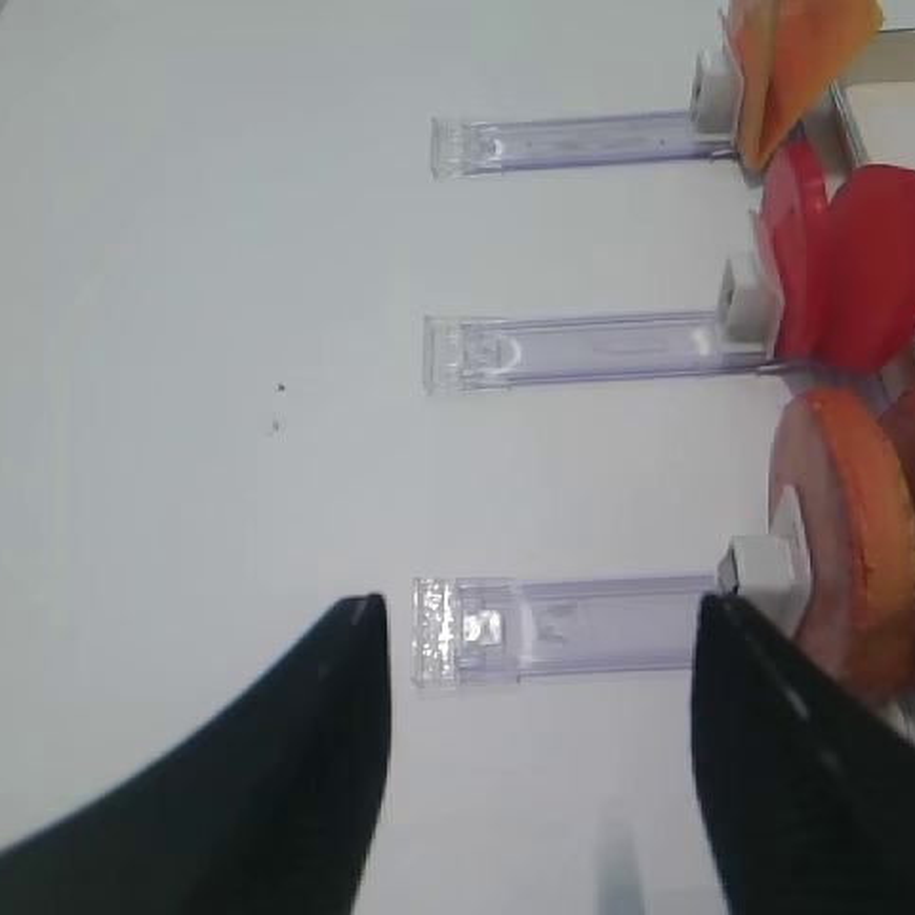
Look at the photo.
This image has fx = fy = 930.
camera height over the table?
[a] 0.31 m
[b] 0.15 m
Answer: a
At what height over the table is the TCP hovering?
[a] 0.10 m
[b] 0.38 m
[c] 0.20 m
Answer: c
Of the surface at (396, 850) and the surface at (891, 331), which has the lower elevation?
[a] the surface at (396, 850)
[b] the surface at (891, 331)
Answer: a
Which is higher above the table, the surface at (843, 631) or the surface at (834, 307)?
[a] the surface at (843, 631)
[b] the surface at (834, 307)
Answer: a
